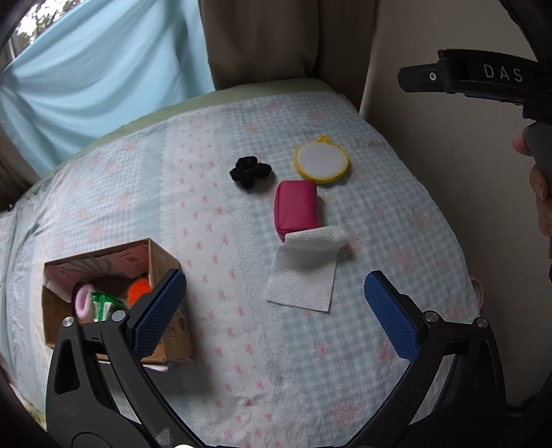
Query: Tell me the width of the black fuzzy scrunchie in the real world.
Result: 5.4cm or so.
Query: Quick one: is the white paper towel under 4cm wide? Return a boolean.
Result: false
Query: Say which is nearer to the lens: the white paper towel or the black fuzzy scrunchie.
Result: The white paper towel is nearer.
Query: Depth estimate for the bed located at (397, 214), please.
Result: The bed sits about 35.5cm away.
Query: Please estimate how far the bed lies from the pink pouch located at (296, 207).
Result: I get 19.8cm.
